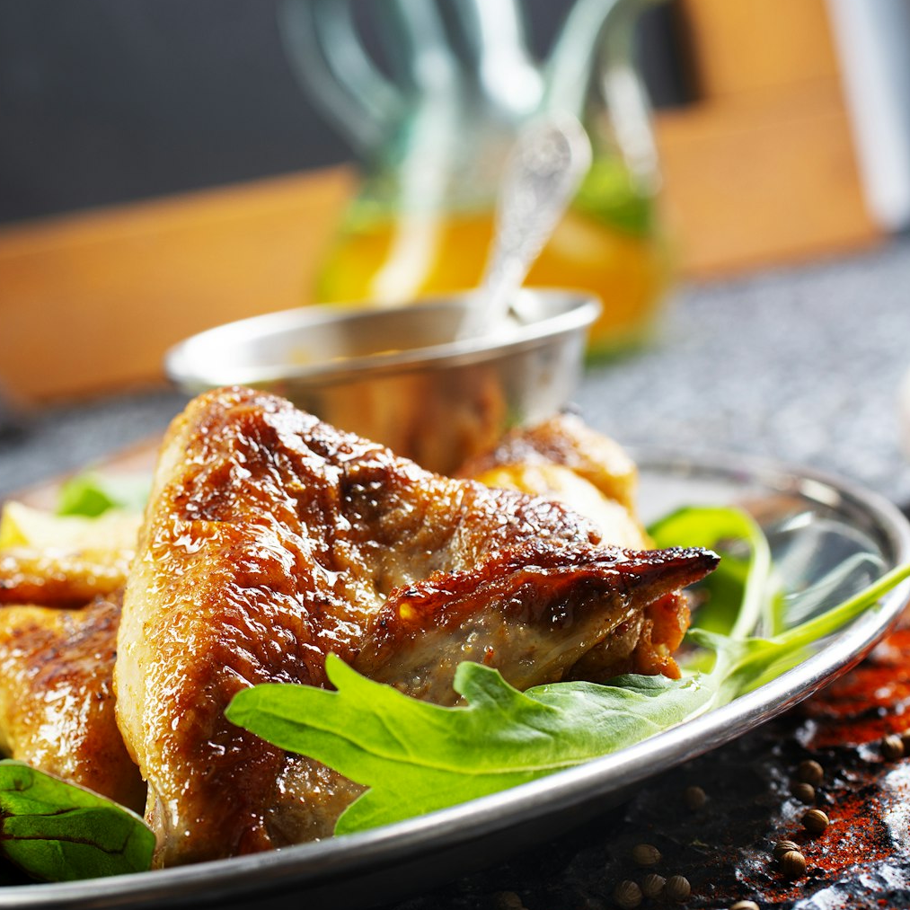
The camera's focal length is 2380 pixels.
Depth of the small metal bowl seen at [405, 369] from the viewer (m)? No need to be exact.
0.45 m
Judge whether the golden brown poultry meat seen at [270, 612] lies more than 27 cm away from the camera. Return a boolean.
true
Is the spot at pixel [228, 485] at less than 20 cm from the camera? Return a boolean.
false
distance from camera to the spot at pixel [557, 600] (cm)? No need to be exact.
34 cm
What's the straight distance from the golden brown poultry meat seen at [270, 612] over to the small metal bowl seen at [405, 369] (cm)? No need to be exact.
11 cm
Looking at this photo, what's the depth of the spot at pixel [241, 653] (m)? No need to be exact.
0.34 m
